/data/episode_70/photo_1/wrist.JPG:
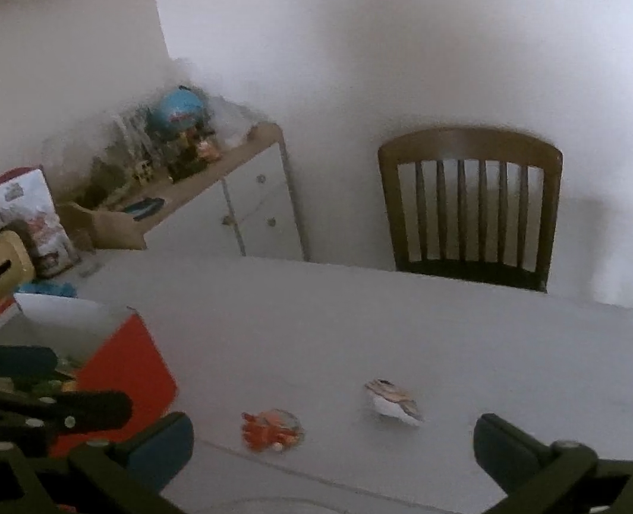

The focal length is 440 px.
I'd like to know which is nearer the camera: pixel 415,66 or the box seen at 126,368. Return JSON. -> {"result": "box seen at 126,368"}
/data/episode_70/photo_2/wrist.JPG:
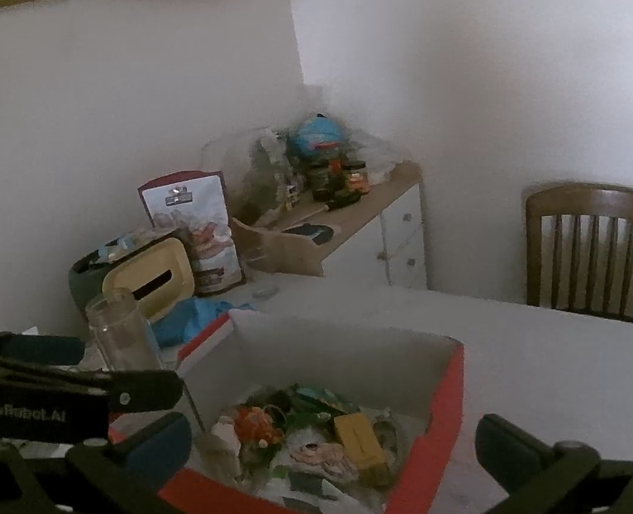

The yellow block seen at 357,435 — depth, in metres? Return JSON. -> {"result_m": 0.365}
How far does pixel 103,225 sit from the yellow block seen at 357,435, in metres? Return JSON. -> {"result_m": 0.663}
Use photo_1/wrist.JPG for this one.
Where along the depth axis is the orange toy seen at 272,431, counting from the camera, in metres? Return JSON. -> {"result_m": 0.352}
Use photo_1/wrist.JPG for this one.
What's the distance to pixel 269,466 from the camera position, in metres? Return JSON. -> {"result_m": 0.335}
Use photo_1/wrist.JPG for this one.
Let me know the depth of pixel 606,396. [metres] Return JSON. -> {"result_m": 0.317}
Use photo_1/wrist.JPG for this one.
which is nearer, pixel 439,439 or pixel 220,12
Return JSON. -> {"result": "pixel 439,439"}
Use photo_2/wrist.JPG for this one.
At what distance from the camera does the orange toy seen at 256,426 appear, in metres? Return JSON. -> {"result_m": 0.396}
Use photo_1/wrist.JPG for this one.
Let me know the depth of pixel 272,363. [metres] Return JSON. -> {"result_m": 0.447}
